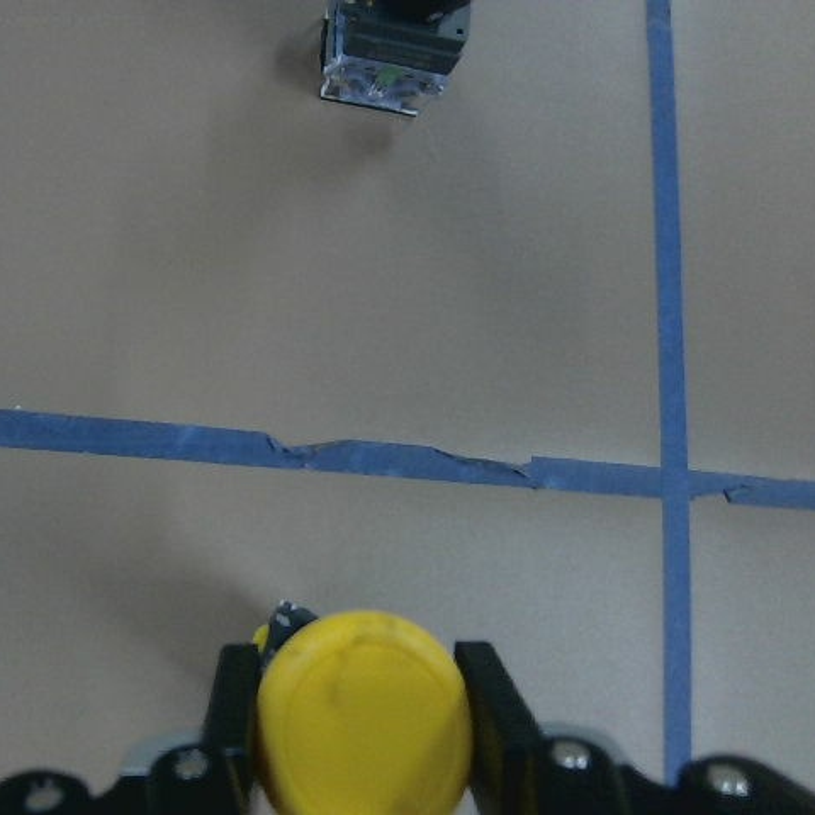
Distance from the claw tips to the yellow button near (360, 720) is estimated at 0.023 m.
